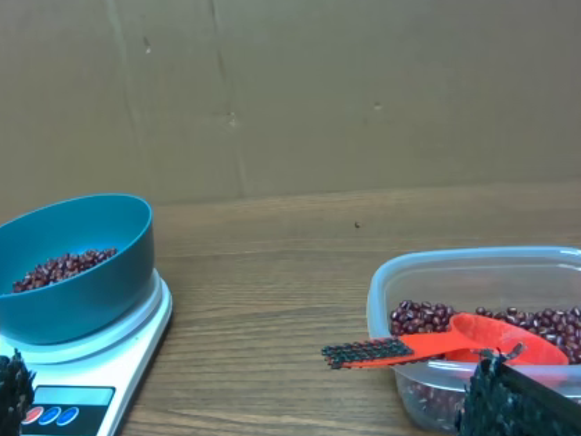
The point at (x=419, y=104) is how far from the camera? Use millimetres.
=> 566 millimetres
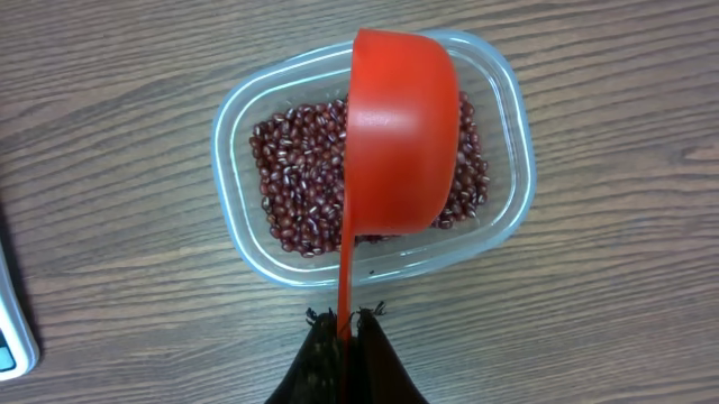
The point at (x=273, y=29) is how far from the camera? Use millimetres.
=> 248 millimetres
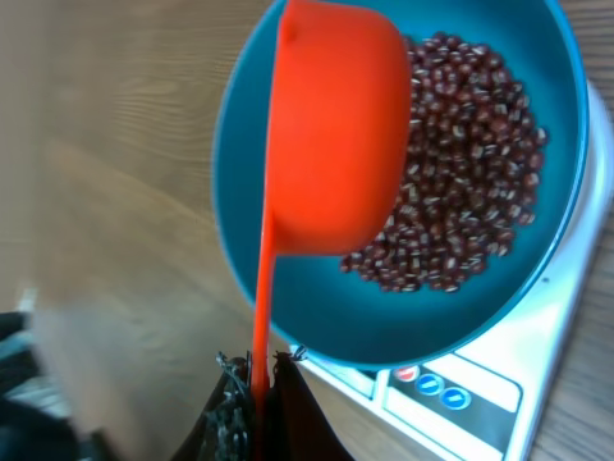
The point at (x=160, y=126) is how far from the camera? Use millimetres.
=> 464 millimetres
